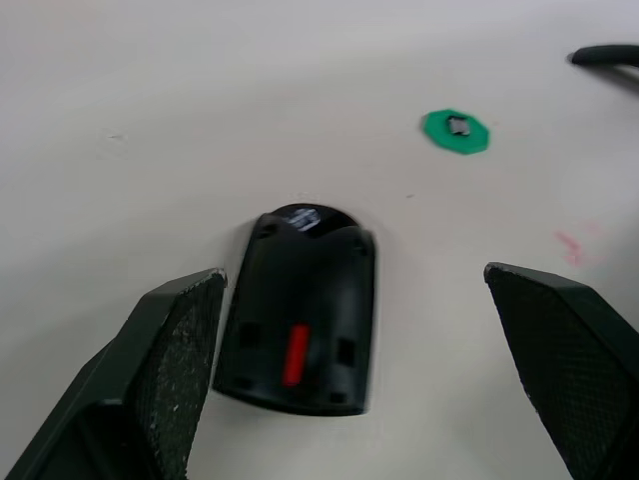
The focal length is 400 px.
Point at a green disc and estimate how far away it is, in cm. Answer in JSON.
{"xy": [457, 132], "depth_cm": 28.0}
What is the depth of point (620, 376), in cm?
5.9
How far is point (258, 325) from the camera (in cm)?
15.4
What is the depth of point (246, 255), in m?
0.19
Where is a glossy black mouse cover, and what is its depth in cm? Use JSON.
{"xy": [298, 334], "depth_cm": 15.0}
